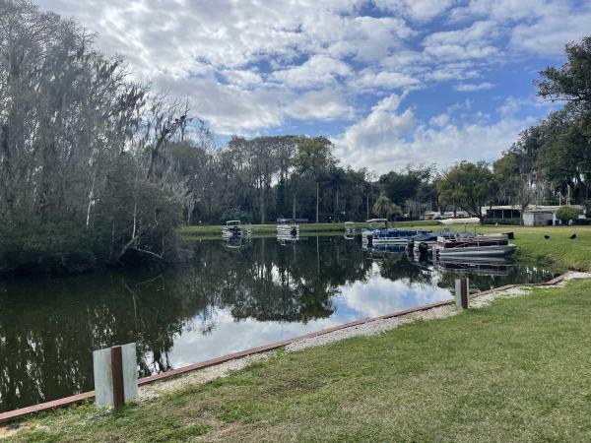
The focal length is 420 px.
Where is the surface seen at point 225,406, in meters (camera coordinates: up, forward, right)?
(-2.46, 5.59, -0.94)

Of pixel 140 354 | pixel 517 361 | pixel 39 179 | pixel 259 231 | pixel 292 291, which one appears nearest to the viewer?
pixel 517 361

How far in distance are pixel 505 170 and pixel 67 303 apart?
63.5 m

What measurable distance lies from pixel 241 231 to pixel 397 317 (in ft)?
172

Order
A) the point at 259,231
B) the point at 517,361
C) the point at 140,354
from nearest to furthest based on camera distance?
the point at 517,361, the point at 140,354, the point at 259,231

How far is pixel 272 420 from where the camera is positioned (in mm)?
4910

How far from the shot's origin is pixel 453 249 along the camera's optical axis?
95.6ft

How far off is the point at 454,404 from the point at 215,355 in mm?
6646

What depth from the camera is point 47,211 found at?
1039 inches

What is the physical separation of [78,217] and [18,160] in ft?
15.5

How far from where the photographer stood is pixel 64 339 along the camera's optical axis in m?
11.8

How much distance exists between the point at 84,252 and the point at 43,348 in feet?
52.4

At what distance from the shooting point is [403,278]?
22.8 metres

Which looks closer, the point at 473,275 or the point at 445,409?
the point at 445,409

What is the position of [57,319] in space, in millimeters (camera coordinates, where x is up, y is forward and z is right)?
(-3309, 14156, -8032)

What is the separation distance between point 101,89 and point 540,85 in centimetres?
2937

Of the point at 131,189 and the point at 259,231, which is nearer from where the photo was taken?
the point at 131,189

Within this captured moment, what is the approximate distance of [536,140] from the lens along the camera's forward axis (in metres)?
68.6

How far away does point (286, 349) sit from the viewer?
27.7 feet

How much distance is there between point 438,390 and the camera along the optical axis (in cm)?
540

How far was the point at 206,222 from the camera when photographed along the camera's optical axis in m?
76.9

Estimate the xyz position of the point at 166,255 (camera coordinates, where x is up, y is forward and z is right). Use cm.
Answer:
(-251, 3102, -951)

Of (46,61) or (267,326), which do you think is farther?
(46,61)
